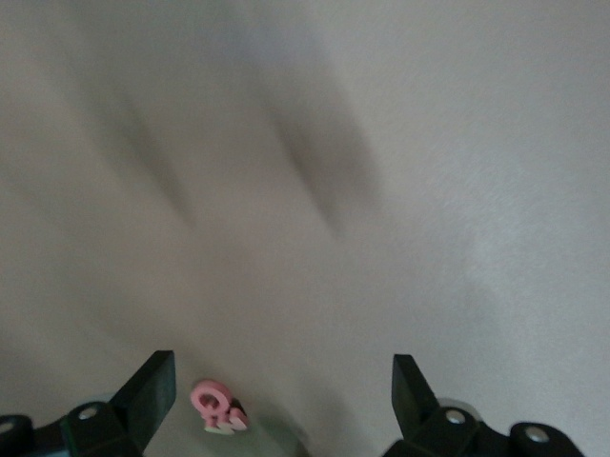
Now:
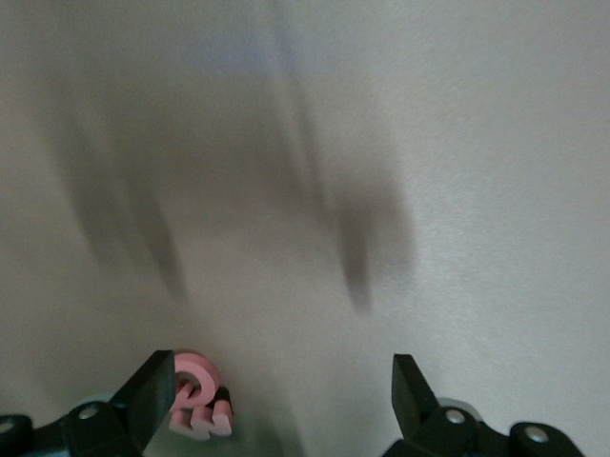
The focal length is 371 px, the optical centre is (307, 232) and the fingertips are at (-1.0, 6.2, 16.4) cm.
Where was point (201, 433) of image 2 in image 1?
[226, 430]
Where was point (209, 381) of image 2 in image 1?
[223, 397]
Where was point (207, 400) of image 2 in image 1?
[224, 409]
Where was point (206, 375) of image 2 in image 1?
[220, 394]
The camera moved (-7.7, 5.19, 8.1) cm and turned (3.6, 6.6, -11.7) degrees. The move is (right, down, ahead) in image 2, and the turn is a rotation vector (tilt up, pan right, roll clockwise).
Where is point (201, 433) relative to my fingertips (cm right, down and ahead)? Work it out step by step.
Same point in image 1: (226, 430)
Lens distortion: small
With the camera's turn undone = (226, 430) rotated by (-3.6, -6.6, 11.7) degrees = (132, 443)
Disparity in x = 132 − 201 = -69 px
Pixels from centre = 132 − 307 = -175 px
Depth = (focal length × move right − pixels from centre × move ahead) / disparity = (371 × (-7.7) − (-175) × 8.1) / (-69) = (-2856.7 − (-1417.5)) / (-69) = -1439.2 / (-69) = 20.9 cm
Right of the camera ≈ -6.1 cm
Down from the camera ≈ 11.5 cm
Offset = (right, down, depth) − fingertips = (-6.1, 11.5, 20.9) − (-1.0, 6.2, 16.4) = (-5.1, 5.3, 4.5) cm
Between the fingers? no
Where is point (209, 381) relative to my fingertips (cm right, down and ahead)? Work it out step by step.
Same point in image 1: (223, 397)
Lens distortion: small
With the camera's turn undone = (223, 397) rotated by (-3.6, -6.6, 11.7) degrees = (137, 406)
Disparity in x = 137 − 209 = -72 px
Pixels from centre = 137 − 307 = -170 px
Depth = (focal length × move right − pixels from centre × move ahead) / disparity = (371 × (-7.7) − (-170) × 8.1) / (-72) = (-2856.7 − (-1377)) / (-72) = -1479.7 / (-72) = 20.6 cm
Right of the camera = (x − centre x) × depth / focal length = (209 − 307) × 20.6 / 371 = -5.4 cm
Down from the camera = (y − centre y) × depth / focal length = (381 − 232) × 20.6 / 371 = 8.3 cm
Offset = (right, down, depth) − fingertips = (-5.4, 8.3, 20.6) − (-1.0, 6.2, 16.4) = (-4.4, 2.1, 4.2) cm
Between the fingers? no
